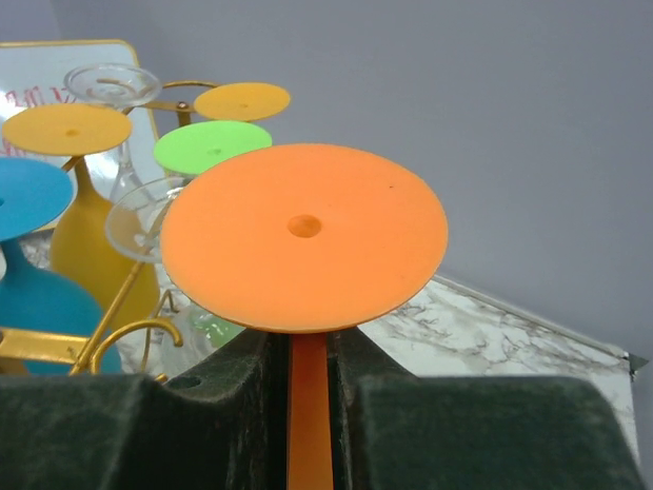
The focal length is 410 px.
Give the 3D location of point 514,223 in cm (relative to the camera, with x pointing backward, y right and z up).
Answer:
(-62.1, 28.4, 3.2)

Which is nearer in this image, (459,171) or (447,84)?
(447,84)

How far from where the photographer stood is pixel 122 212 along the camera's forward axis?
20.6cm

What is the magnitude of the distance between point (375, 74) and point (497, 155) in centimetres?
20.6

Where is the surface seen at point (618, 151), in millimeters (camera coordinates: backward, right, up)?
(-508, 362, 116)

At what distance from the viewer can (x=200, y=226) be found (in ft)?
0.346

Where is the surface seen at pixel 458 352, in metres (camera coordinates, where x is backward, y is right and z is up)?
(-0.601, 0.193, -0.157)

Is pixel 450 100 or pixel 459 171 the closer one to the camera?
pixel 450 100

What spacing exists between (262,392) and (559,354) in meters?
0.674

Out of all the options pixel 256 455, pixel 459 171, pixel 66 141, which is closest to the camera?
pixel 256 455

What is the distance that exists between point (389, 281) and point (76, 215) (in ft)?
0.959

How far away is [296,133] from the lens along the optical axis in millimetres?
698

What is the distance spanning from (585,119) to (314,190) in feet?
1.714

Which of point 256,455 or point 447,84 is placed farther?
point 447,84

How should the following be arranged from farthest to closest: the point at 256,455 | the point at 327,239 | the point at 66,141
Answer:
the point at 66,141 → the point at 327,239 → the point at 256,455

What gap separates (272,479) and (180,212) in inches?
2.68

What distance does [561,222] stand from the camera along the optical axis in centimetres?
59.0

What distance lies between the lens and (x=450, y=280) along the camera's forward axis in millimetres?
716

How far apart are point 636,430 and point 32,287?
27.56 inches

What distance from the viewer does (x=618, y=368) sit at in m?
0.621

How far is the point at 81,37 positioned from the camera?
78.7cm

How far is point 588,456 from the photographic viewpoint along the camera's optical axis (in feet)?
0.095

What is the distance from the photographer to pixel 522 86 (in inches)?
20.22
